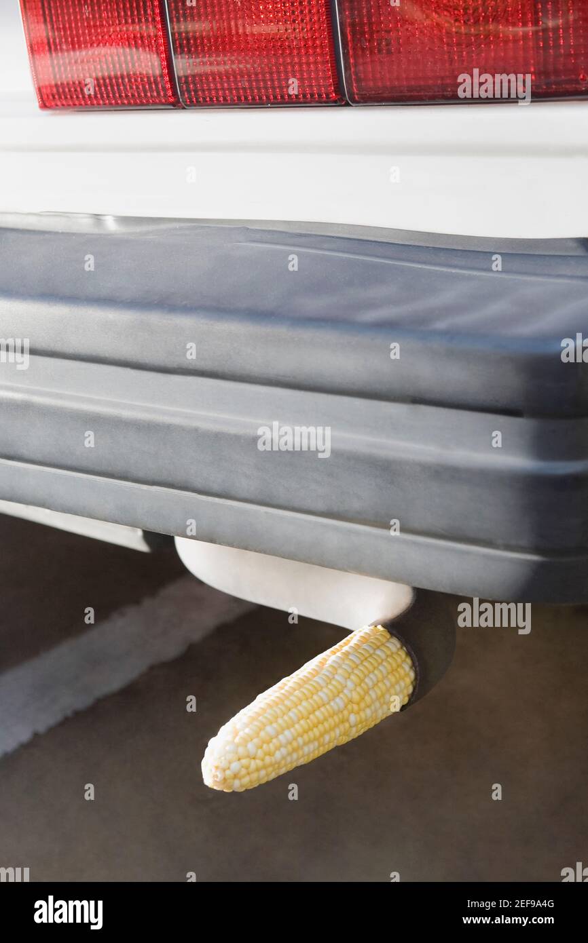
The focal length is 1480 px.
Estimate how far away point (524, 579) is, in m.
0.76
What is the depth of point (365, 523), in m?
0.79
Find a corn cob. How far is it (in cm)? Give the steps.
Pixel: (311, 710)
Endpoints: (204, 780), (406, 652)
Size in pixels = sqrt((406 - 204)^2 + (780 - 652)^2) = 239 px
Real size: about 13.5 cm
Depth = focal length * real size / size in pixels = 1480 * 13.5 / 239 = 83.6 cm
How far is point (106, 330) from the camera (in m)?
0.85
